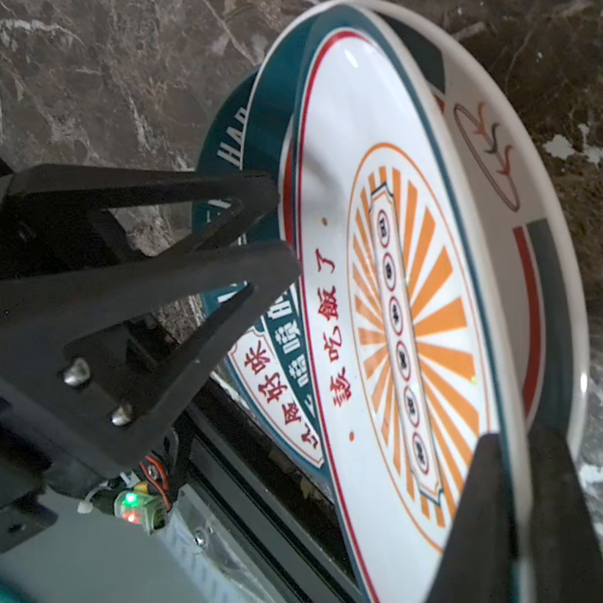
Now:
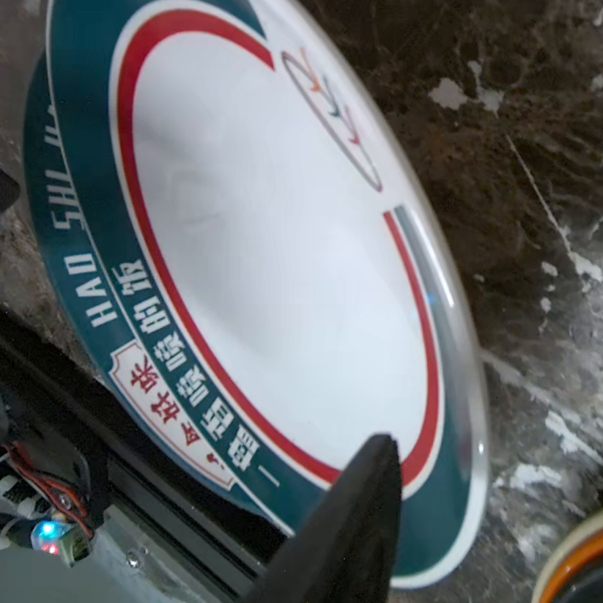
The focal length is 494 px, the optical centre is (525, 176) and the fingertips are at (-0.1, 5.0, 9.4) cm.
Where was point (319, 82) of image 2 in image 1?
[486, 127]
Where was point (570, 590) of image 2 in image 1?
out of view
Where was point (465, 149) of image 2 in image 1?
[568, 190]
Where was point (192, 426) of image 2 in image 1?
[294, 406]
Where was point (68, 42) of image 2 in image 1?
[270, 82]
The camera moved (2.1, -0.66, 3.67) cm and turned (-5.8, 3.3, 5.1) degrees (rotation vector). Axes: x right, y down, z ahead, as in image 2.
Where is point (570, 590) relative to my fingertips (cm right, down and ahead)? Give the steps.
In image 1: out of view, so can't triangulate
Depth ≈ 12.7 cm
Right of the camera ≈ 1.2 cm
Down from the camera ≈ 10.0 cm
From the fingertips = (right, down, depth) - fingertips = (1.2, 10.0, 12.7) - (-0.1, 5.0, 9.4) = (1.3, 5.0, 3.3) cm
Is that point where the fingertips would close? no
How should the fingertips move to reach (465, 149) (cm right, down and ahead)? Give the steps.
In image 1: (568, 190)
Lens distortion: small
With the camera's turn undone = (568, 190) rotated by (5.8, -3.3, -5.1) degrees = (538, 137)
Parallax in x = 538 - 465 = 73 px
Pixels from centre = 538 - 525 = 13 px
Depth = (focal length · move right - pixels from centre · move ahead) / parallax = (494 · 2.1 - 13 · 3.67) / 73 = (1037.4 - 47.71) / 73 = 989.69 / 73 = 13.6 cm
Right of the camera = (x - centre x) · depth / focal length = (465 - 525) · 13.6 / 494 = -1.7 cm
Down from the camera = (y - centre y) · depth / focal length = (149 - 176) · 13.6 / 494 = -0.7 cm
From the fingertips = (right, down, depth) - fingertips = (-1.7, -0.7, 13.6) - (-0.1, 5.0, 9.4) = (-1.6, -5.7, 4.2) cm
Is that point where the fingertips would close? no
